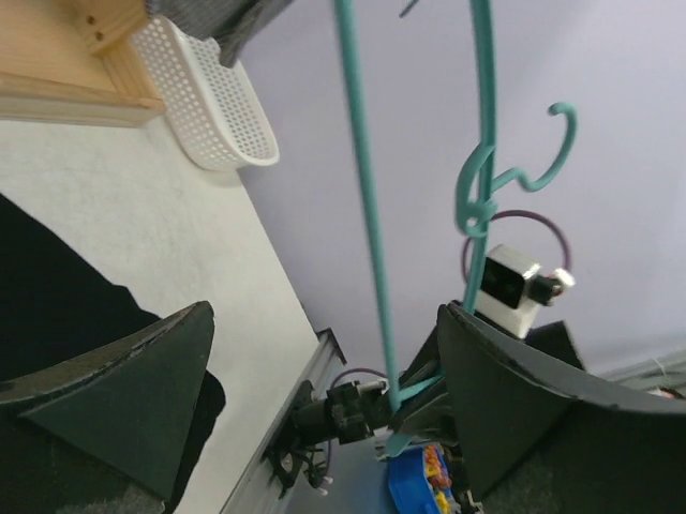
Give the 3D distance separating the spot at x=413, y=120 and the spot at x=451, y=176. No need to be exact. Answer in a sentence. The vector from the spot at x=413, y=120 to the spot at x=451, y=176 has a length of 13 centimetres.
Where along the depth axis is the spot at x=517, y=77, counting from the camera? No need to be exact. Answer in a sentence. The distance from the camera to the spot at x=517, y=77 is 76 centimetres.
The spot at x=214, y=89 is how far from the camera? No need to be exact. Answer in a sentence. In camera coordinates, the spot at x=214, y=89 has a depth of 83 centimetres.
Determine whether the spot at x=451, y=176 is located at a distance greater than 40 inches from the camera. No.
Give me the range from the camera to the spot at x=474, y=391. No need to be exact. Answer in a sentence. The camera is separated from the spot at x=474, y=391 by 11 centimetres.
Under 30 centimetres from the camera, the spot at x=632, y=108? No.
